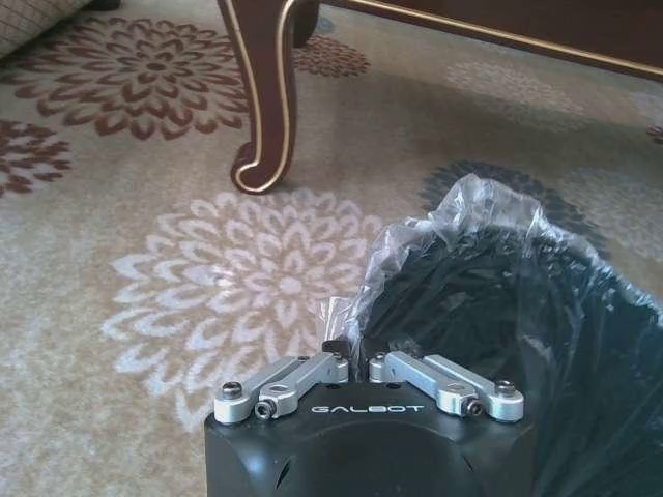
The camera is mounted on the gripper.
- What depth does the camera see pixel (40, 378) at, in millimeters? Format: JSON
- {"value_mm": 411}
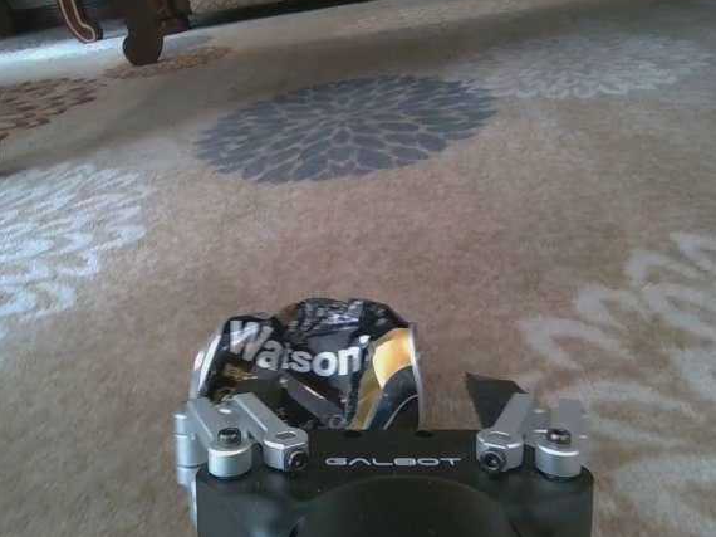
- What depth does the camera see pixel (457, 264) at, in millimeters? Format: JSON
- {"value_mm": 334}
